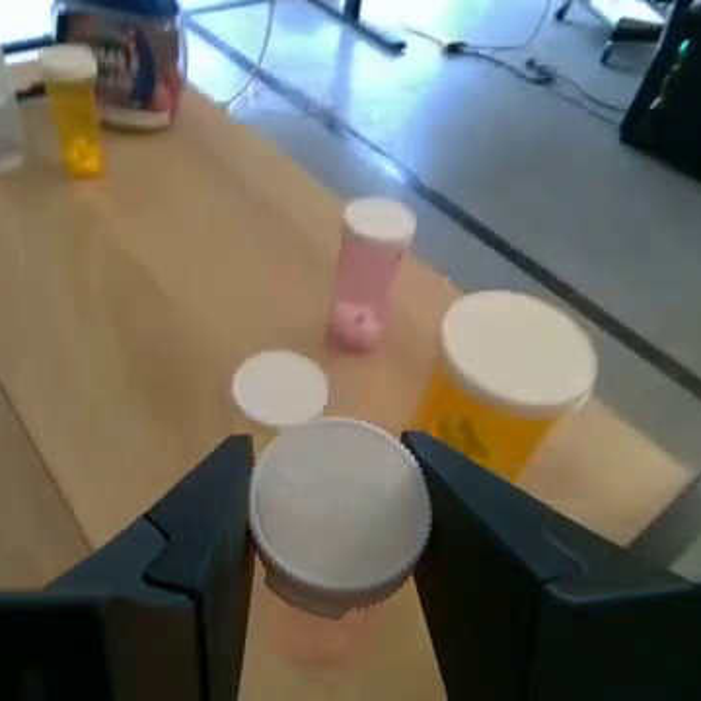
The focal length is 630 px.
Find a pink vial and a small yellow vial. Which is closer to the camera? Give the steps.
Pink vial: at (372, 273), depth ≈ 23.4 cm
Small yellow vial: at (74, 113), depth ≈ 31.4 cm
Compare the depths: 23.4 < 31.4
Answer: pink vial
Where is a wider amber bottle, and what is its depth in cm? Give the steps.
Pixel: (509, 390)
Endpoints: (440, 341), (565, 413)
Span in pixels = √((565 - 440)² + (413 - 341)²) = 144 px
True span ≈ 3.8 cm
Distance from the camera = focal length · true span / span in pixels = 630 · 3.8 / 144 = 16.6 cm
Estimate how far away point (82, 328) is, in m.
0.265
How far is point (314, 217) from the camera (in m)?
0.329
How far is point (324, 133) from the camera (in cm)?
237.5
